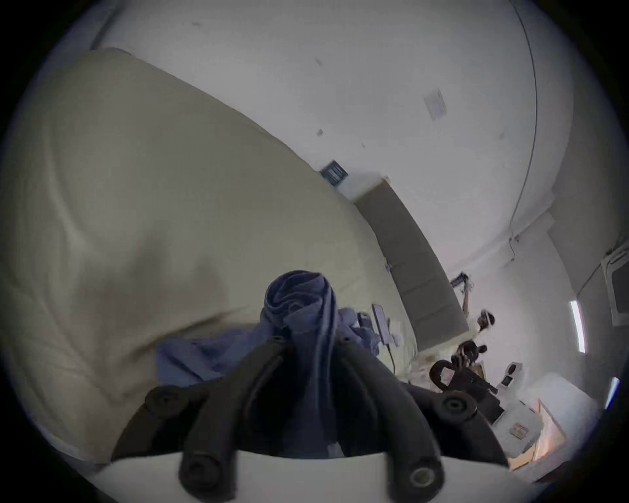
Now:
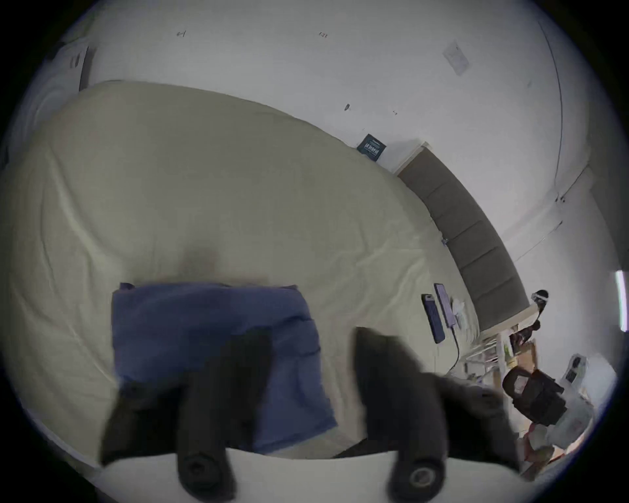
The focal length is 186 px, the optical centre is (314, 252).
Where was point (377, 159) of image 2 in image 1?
[337, 185]
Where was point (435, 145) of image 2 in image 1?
[394, 180]
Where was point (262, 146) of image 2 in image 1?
[232, 158]
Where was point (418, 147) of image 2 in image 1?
[378, 179]
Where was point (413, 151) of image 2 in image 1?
[373, 182]
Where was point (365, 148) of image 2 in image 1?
[328, 173]
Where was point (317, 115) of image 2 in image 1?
[290, 135]
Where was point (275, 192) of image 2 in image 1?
[233, 203]
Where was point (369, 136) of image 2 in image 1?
[333, 162]
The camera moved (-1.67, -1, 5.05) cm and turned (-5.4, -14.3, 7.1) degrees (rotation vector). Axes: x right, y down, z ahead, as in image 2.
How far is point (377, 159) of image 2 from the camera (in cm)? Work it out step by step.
Same point in image 1: (337, 185)
Lens distortion: too large to triangulate
Depth by eye: about 113.2 cm
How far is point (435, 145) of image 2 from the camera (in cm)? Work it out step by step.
Same point in image 1: (394, 180)
Lens distortion: too large to triangulate
Depth by eye: about 105.2 cm
